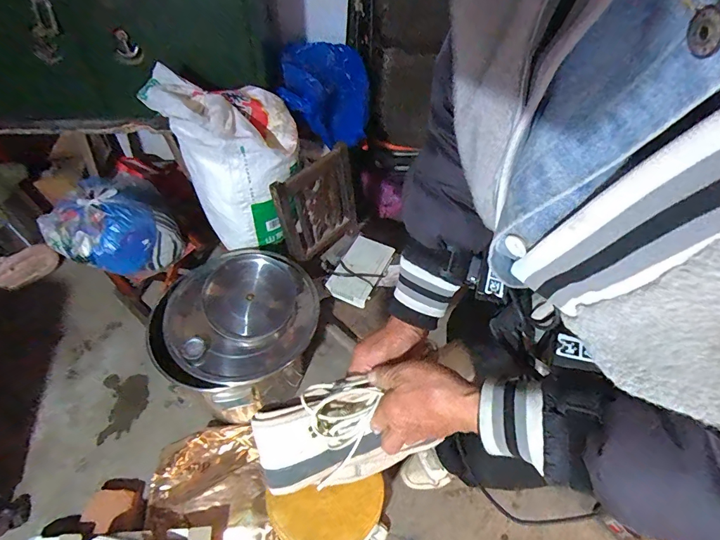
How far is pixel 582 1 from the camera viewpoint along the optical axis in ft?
0.552

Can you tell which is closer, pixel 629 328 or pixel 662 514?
pixel 629 328

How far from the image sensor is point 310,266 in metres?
1.183

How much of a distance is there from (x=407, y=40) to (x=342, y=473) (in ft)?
4.862

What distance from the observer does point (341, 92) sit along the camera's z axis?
126.5cm

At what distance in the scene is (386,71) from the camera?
143.9cm

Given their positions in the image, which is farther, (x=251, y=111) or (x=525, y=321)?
(x=251, y=111)

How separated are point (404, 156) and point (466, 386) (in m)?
1.508

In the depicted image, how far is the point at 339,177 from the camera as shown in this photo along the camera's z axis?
1108 mm

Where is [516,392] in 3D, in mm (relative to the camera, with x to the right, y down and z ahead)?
(134, 105, 339)

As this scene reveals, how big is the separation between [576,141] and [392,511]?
1.109m

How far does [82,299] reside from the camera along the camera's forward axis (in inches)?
53.02

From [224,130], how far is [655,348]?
3.171ft

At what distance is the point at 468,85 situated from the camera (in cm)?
27.7

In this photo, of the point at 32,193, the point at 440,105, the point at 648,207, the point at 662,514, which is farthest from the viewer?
the point at 32,193

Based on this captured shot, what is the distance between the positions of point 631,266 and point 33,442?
1432 mm

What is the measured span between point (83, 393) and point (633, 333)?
1430mm

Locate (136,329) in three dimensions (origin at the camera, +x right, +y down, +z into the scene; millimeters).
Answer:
(-793, 213, 1407)

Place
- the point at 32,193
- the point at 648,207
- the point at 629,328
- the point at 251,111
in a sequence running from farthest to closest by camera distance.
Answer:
the point at 32,193 > the point at 251,111 > the point at 629,328 > the point at 648,207

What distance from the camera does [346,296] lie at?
1090 mm

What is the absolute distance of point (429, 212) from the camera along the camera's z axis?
1.382 feet

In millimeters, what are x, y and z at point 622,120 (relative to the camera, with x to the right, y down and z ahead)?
(110, -63, 166)

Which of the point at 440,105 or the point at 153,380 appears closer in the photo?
the point at 440,105
